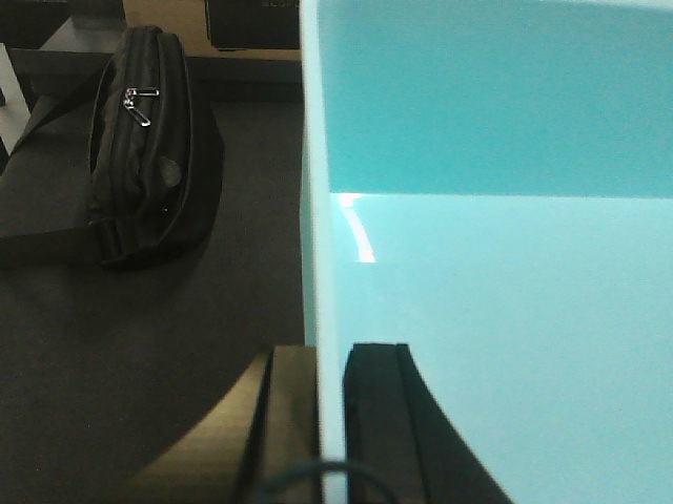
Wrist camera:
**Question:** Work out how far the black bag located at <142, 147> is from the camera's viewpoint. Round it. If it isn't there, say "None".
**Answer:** Along the camera's viewing axis, the black bag located at <142, 147> is 55 centimetres out.

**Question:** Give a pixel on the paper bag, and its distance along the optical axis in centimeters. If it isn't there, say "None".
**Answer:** None

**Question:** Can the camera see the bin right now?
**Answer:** Yes

